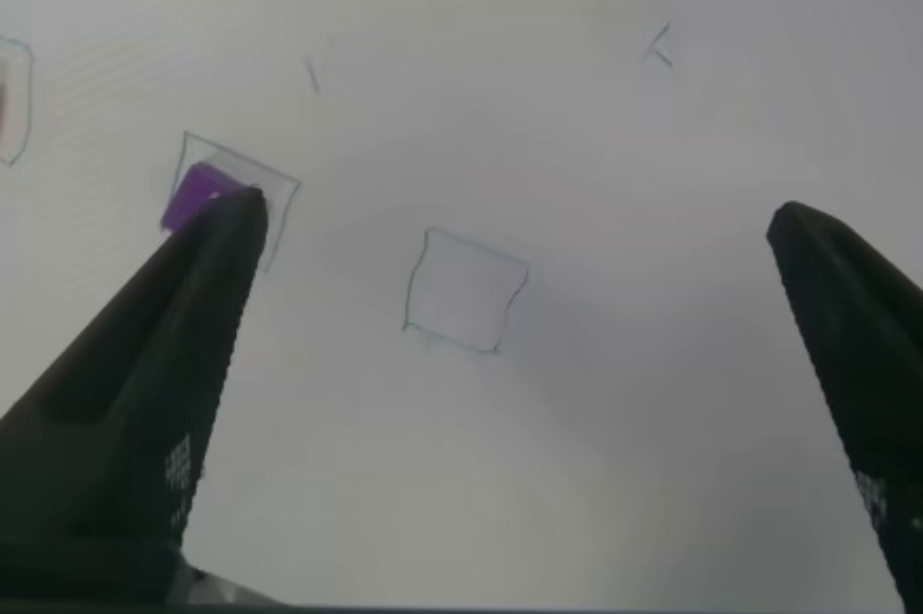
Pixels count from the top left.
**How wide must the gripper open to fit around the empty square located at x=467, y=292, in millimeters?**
roughly 47 millimeters

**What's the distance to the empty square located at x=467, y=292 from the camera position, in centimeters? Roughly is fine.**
roughly 32 centimeters

